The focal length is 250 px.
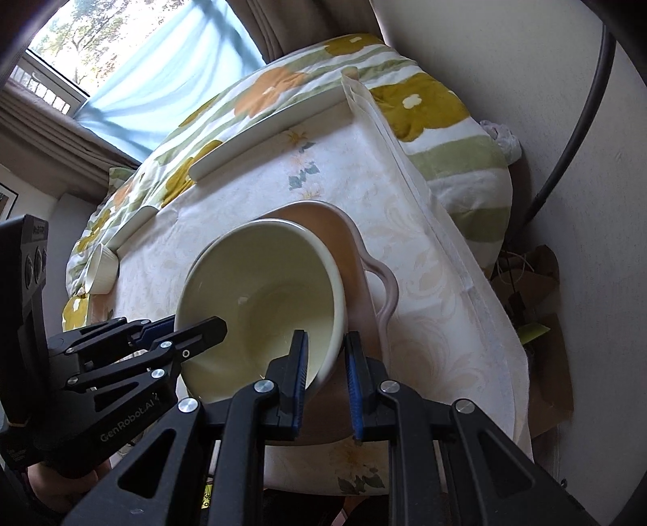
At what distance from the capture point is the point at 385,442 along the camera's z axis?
144 millimetres

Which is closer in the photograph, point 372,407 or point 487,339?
point 372,407

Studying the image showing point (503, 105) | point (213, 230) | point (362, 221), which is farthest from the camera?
point (503, 105)

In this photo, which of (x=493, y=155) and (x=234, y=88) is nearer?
(x=493, y=155)

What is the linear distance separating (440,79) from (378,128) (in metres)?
0.75

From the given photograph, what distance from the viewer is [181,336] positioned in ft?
0.40

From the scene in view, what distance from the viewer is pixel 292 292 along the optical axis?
159 mm

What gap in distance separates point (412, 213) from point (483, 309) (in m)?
0.10

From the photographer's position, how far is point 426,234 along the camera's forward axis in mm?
181

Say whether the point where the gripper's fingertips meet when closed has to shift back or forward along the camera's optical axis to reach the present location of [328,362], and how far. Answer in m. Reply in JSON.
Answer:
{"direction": "back", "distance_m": 0.039}

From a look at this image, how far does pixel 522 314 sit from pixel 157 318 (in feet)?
2.88

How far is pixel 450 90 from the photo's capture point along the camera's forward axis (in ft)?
1.33

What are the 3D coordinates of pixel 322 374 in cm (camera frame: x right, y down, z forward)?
(-0.1, 3.8, 9.1)

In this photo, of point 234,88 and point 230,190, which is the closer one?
point 230,190

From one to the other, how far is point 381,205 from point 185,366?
0.19 m

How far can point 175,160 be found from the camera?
31.43 inches

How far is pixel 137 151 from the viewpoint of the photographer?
3.735ft

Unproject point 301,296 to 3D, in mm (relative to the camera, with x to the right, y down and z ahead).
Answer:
(-14, 13, 155)

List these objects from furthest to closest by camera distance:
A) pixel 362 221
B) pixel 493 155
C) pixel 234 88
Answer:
pixel 234 88, pixel 493 155, pixel 362 221

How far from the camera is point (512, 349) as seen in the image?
0.10 m

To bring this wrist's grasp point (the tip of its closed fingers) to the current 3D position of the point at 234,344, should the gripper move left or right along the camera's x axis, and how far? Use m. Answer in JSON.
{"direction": "left", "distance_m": 0.062}

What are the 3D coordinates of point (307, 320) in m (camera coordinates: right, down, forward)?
(-0.010, 0.027, 0.151)

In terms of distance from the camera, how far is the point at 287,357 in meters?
0.10

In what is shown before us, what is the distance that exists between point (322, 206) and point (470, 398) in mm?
160

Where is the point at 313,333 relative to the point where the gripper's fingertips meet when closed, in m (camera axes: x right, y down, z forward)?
(-0.007, -0.002, 0.018)

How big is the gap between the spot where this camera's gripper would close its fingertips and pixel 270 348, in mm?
50

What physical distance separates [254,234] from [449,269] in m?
0.13
